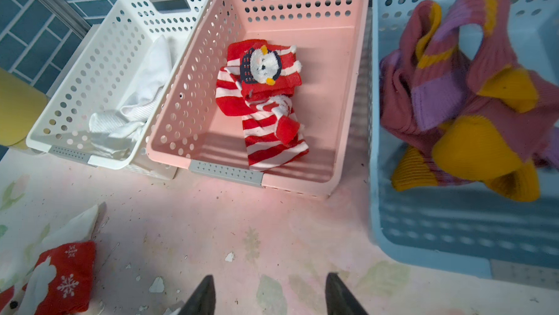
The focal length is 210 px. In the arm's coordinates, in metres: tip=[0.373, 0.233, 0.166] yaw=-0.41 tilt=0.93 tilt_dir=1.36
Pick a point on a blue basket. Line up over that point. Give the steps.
Blue basket: at (459, 229)
Where the gripper would land: (299, 274)
Error right in the image ~ 0.163 m
Error up in the image ~ 0.040 m
Image right, in the arm's axes = (cos(yaw), sin(yaw)) = (cos(-0.41), sin(-0.41)) = (0.917, -0.399)
Image up, in the arm's axes = (-sin(yaw), cos(yaw)) = (0.399, 0.917)
Move = error right * image right + error up * image up = 0.163 * (0.917, -0.399) + 0.040 * (0.399, 0.917) = (0.165, -0.028) m
Target = tip + move = (0.373, 0.233) + (0.165, -0.028) = (0.538, 0.205) m
Distance to move = sqrt(0.165**2 + (-0.028)**2) = 0.167 m
Lined up already (within 0.02 m)? 0.167 >= 0.02, so no
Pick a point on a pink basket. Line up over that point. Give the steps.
Pink basket: at (318, 21)
Where the gripper would land: (299, 274)
Error right in the image ~ 0.056 m
Error up in the image ~ 0.348 m
Image right, in the arm's axes = (cos(yaw), sin(yaw)) = (cos(-0.41), sin(-0.41)) = (0.917, -0.399)
Image up, in the arm's axes = (-sin(yaw), cos(yaw)) = (0.399, 0.917)
Move = error right * image right + error up * image up = 0.056 * (0.917, -0.399) + 0.348 * (0.399, 0.917) = (0.190, 0.297) m
Target = tip + move = (0.373, 0.233) + (0.190, 0.297) = (0.563, 0.530) m
Distance to move = sqrt(0.190**2 + 0.297**2) = 0.353 m
Lined up already (within 0.02 m)? 0.353 >= 0.02, so no
